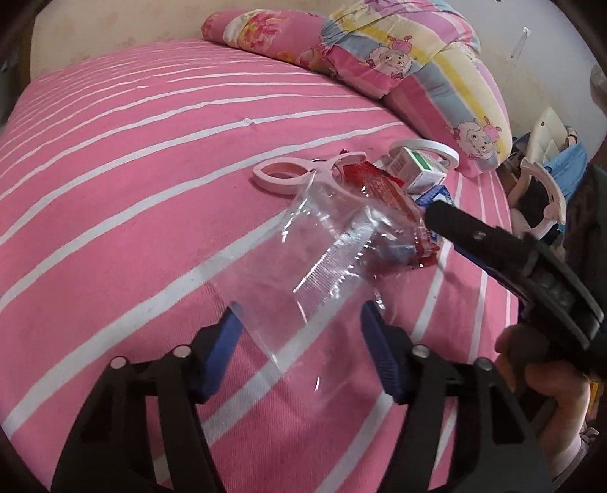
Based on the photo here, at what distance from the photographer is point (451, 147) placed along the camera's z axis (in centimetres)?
43.2

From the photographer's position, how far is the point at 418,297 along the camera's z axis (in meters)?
0.17

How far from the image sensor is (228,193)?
0.16m

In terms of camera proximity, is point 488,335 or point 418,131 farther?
point 418,131

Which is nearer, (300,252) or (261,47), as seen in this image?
(300,252)

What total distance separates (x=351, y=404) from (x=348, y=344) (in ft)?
0.12

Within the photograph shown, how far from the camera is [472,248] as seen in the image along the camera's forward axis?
92 mm

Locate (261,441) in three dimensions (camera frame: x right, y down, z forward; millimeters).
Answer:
(-19, 91, 80)

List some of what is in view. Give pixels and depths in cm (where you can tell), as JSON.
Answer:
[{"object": "crinkled clear plastic bag", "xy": [303, 273]}, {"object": "pink bed sheet", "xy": [114, 159], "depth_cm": 14.1}]

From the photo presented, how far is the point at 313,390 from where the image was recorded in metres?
0.10

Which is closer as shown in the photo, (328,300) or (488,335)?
(328,300)

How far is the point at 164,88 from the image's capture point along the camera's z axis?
24.1 cm

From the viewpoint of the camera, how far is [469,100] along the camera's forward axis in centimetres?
34.3

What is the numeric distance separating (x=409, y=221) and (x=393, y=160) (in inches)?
4.70

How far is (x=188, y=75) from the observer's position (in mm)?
292

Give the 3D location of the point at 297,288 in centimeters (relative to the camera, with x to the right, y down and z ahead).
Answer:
(-0.2, 2.4, 13.8)

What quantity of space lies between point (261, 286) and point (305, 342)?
0.04 meters

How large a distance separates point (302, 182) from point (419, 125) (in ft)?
1.63
